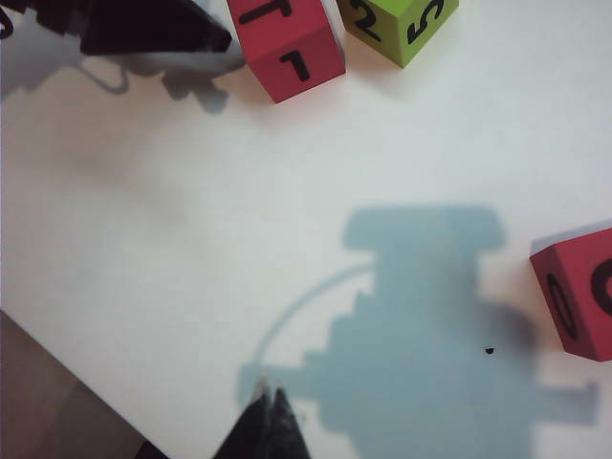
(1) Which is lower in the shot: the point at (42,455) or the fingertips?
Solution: the point at (42,455)
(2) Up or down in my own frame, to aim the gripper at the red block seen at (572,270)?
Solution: down
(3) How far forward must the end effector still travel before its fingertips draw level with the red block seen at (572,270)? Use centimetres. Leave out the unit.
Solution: 8.5
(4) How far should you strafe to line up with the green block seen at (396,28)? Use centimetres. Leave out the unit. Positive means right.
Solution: 5.0
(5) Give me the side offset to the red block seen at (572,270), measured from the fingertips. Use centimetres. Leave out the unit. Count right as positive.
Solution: 11.5
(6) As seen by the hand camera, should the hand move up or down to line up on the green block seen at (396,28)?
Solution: up
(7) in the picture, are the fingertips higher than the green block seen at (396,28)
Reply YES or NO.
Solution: NO
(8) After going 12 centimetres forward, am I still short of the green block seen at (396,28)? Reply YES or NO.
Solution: YES
